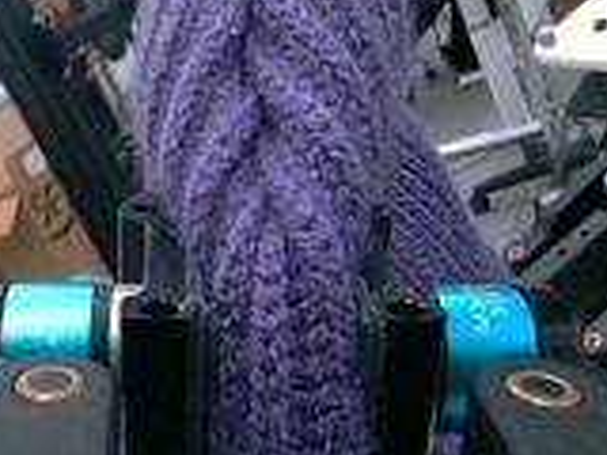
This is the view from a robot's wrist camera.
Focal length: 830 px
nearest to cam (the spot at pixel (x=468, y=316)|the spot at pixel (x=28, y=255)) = the spot at pixel (x=468, y=316)
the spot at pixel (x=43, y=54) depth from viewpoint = 1.26 m
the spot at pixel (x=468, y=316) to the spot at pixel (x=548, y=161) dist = 2.38 m
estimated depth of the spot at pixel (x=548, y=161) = 2.38 m
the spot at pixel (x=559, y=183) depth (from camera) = 2.24 m
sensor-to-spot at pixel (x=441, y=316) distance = 0.09 m
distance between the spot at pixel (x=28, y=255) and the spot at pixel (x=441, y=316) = 3.00 m
